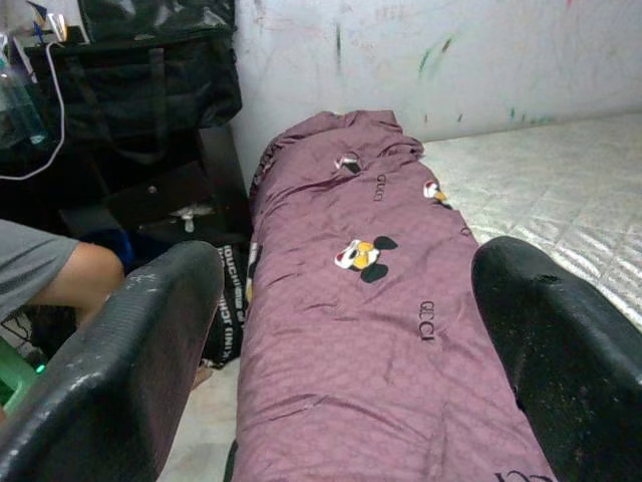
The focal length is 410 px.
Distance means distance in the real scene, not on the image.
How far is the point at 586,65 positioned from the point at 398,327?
1.203 metres

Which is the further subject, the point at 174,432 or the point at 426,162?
the point at 426,162

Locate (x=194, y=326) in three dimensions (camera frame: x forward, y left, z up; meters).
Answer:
(0.086, 0.027, -0.018)

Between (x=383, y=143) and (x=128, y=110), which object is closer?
(x=128, y=110)

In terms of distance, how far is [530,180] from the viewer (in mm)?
1010

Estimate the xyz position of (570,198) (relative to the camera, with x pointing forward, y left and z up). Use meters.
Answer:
(0.907, -0.544, 0.091)

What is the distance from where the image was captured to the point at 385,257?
2.512 ft

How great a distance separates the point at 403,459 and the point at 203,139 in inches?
32.19

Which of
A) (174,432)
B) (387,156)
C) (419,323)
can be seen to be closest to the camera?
(174,432)

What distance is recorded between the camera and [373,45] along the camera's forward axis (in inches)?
48.49

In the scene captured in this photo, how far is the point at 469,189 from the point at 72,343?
1.036m

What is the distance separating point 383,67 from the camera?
4.139 feet

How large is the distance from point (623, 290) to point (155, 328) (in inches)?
29.46

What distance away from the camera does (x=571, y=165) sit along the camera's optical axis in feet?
3.471

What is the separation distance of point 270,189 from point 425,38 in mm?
666

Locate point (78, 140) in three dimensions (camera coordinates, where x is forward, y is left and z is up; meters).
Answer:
(0.927, 0.554, 0.224)

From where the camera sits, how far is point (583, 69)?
130.1 centimetres

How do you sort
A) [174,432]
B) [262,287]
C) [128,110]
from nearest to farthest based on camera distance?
1. [174,432]
2. [262,287]
3. [128,110]

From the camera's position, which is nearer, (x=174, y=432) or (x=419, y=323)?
(x=174, y=432)

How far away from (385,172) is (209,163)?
1.474 ft

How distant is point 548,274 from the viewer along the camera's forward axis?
0.075 metres

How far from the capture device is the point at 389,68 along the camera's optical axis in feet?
4.149

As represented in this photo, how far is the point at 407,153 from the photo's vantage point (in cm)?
116.4
